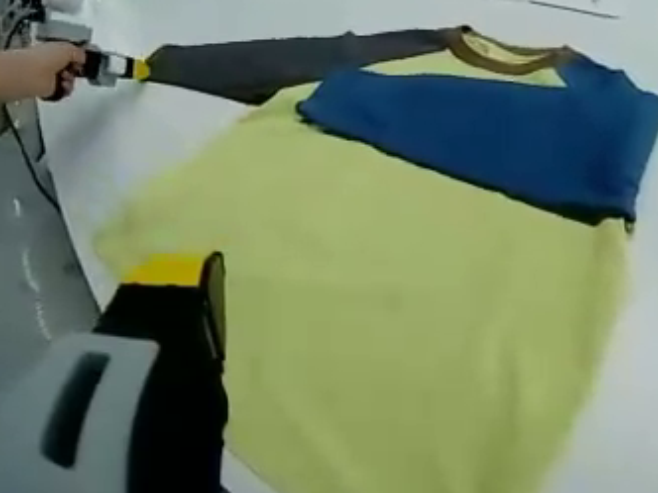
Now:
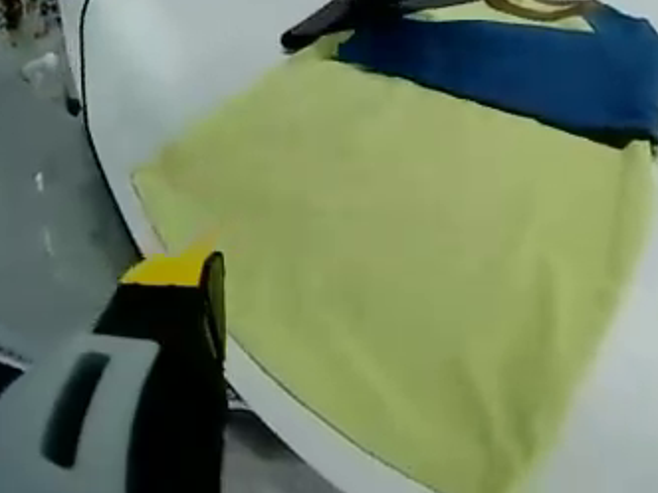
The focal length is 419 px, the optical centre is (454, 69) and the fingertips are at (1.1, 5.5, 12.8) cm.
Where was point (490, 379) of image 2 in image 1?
[458, 473]
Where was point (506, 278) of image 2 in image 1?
[471, 371]
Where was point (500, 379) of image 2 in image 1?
[468, 473]
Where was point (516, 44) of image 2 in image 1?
[484, 103]
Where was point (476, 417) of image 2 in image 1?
out of view
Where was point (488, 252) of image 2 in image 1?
[452, 341]
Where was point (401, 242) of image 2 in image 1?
[363, 329]
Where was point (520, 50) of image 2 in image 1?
[488, 110]
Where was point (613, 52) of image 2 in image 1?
[586, 111]
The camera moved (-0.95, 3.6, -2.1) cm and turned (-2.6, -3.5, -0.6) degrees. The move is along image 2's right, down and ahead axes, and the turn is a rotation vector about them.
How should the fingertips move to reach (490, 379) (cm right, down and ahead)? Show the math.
Same point in image 1: (458, 473)
Lens distortion: too large to triangulate
Depth ≈ 15.6 cm
Right of the camera ≈ 1.7 cm
Down from the camera ≈ 14.5 cm
From the fingertips = (right, down, depth) - fingertips = (1.7, 14.5, 15.6) - (1.1, 5.5, 12.8) = (0.6, 9.0, 2.8) cm
Between the fingers? no
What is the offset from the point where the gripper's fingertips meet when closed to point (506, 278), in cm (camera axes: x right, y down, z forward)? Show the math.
Same point in image 1: (471, 371)
Lens distortion: too large to triangulate
Depth ≈ 20.1 cm
Right of the camera ≈ 2.7 cm
Down from the camera ≈ 11.0 cm
From the fingertips = (right, down, depth) - fingertips = (2.7, 11.0, 20.1) - (1.1, 5.5, 12.8) = (1.6, 5.5, 7.3) cm
Between the fingers? no
